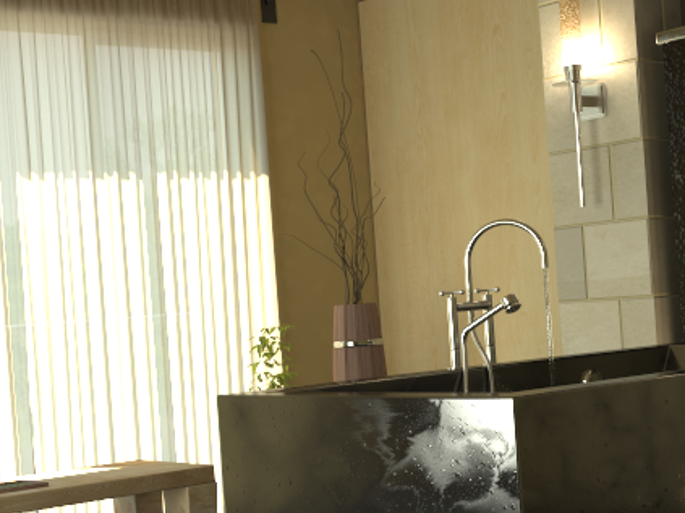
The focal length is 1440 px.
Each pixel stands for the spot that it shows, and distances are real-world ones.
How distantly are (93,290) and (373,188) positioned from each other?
5.93 feet

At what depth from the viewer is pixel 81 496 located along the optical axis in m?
5.02

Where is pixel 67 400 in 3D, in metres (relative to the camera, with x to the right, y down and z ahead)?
(-1.18, 0.62, 6.07)

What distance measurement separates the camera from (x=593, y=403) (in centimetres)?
340

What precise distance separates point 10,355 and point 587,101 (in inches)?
101

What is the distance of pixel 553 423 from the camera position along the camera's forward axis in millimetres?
3300

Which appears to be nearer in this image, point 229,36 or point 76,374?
point 76,374

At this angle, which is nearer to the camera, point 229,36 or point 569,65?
point 569,65

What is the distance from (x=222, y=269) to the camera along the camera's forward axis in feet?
22.0

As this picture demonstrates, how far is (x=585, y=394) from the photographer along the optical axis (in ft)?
11.1

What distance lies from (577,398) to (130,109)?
3.53 m

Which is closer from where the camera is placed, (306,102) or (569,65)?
(569,65)

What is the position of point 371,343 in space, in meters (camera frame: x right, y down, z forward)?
(0.12, 0.38, 6.25)

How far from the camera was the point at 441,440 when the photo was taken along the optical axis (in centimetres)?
338

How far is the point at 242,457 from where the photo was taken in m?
3.92

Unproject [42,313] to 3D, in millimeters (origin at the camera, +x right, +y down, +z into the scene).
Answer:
(-1273, 239, 6022)

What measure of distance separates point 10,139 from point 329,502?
2901 mm

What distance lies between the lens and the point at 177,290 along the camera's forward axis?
6.49m

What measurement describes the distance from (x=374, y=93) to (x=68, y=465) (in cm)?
255

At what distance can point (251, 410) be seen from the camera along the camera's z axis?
153 inches

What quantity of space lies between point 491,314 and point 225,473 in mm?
1034

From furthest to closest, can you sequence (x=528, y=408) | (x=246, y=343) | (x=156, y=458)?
(x=246, y=343)
(x=156, y=458)
(x=528, y=408)

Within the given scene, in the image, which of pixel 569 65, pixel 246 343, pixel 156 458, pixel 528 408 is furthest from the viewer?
pixel 246 343
